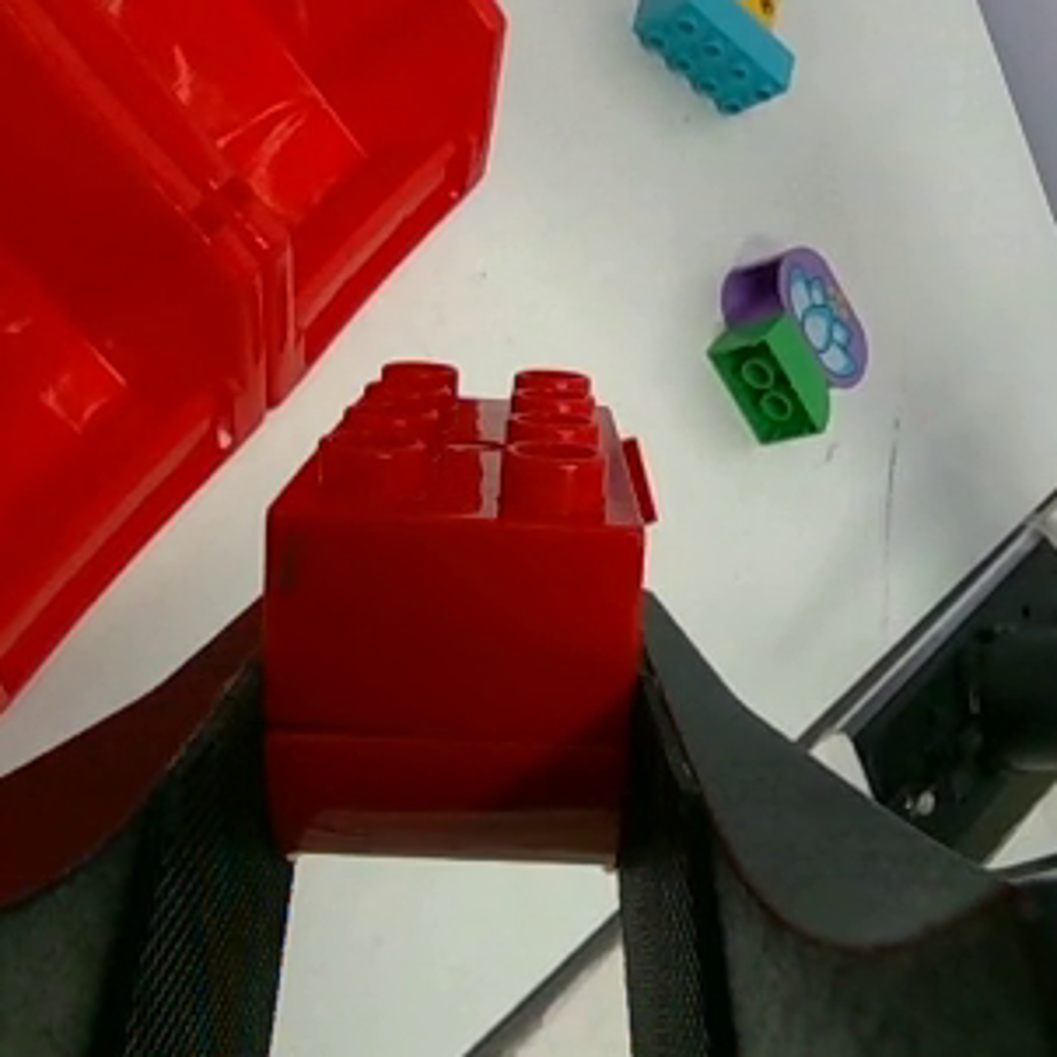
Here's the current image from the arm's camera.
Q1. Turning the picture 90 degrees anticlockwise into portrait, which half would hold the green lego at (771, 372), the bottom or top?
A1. top

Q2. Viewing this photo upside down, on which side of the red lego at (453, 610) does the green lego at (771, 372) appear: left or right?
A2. left

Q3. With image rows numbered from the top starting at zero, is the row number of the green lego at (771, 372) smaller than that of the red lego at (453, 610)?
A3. yes

